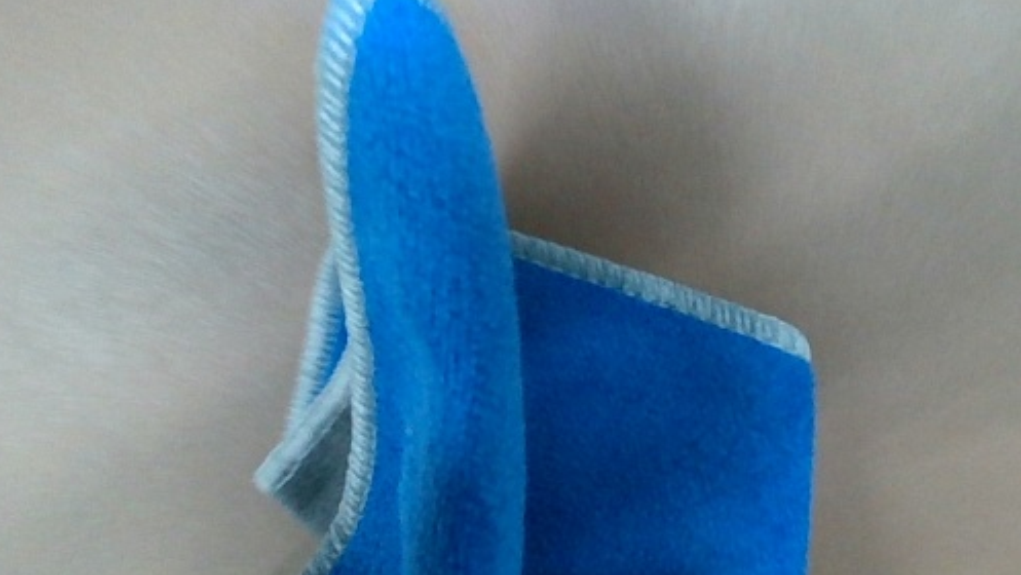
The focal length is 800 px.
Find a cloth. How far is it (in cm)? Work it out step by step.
Pixel: (545, 430)
Opposite edges: (309, 341), (811, 449)
Size in pixels = √((811 − 309)² + (449 − 341)²) = 513 px
Actual size ≈ 11.8 cm
Depth = focal length × actual size / size in pixels = 800 × 11.8 / 513 = 18.4 cm
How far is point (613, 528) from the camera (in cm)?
17.3
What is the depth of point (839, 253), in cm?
16.8
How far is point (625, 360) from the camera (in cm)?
17.3
